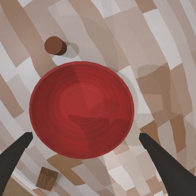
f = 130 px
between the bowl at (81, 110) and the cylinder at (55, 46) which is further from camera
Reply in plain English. For the bowl at (81, 110) versus the cylinder at (55, 46), the deeper object is the bowl.
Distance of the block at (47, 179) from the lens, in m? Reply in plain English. In this image, the depth of the block at (47, 179) is roughly 0.202 metres.
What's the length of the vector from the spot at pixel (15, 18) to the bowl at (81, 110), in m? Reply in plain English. The segment joining the spot at pixel (15, 18) and the bowl at (81, 110) has a length of 0.172 metres.
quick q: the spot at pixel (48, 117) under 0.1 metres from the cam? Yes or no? no
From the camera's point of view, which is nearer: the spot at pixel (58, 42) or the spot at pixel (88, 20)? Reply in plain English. For the spot at pixel (58, 42) versus the spot at pixel (88, 20), closer to the camera is the spot at pixel (58, 42).
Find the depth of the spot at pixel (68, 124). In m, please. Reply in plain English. From where the picture was taken, the spot at pixel (68, 124) is about 0.185 metres away.
